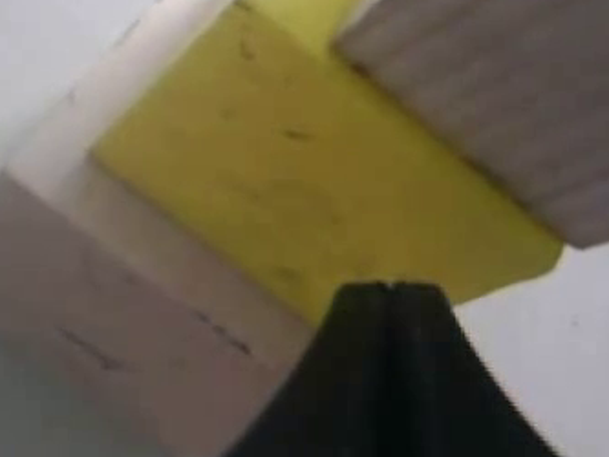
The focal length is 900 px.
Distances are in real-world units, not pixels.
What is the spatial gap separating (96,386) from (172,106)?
0.099 meters

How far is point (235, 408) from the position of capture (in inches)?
7.39

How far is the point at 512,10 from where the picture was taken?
99 mm

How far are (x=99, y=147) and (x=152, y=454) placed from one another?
0.104m

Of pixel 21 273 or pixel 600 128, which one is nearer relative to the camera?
pixel 600 128

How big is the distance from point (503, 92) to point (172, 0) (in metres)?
0.092

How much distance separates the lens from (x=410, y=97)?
0.385ft

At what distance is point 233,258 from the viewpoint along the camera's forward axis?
16.3 cm

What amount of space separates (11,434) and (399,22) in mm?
154

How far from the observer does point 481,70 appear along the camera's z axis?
10.8cm

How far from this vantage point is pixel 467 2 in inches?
3.98

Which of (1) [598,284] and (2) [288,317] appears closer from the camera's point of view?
(2) [288,317]

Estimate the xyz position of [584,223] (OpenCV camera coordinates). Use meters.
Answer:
(0.039, 0.000, 0.123)

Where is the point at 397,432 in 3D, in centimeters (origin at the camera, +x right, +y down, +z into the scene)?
(1.0, 2.2, 10.1)

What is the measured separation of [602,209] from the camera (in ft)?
0.390

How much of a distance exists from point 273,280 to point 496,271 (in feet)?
0.150

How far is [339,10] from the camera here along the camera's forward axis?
0.390 feet

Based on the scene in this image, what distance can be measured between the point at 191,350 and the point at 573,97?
0.096 metres

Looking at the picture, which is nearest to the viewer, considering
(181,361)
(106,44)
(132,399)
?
(181,361)

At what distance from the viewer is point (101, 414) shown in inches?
9.10

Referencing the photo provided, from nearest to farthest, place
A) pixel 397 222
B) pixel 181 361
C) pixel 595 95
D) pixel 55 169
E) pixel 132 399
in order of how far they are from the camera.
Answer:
pixel 595 95 < pixel 397 222 < pixel 55 169 < pixel 181 361 < pixel 132 399

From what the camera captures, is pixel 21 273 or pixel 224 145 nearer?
pixel 224 145

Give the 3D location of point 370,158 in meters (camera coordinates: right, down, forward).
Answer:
(0.009, -0.010, 0.125)
